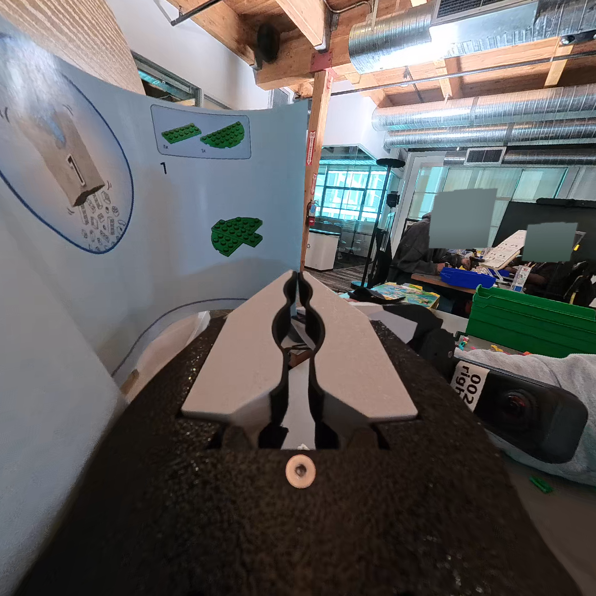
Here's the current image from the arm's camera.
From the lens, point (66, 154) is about 9.4 cm away.
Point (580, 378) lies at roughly 27.4 cm from the camera.
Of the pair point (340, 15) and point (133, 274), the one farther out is point (340, 15).
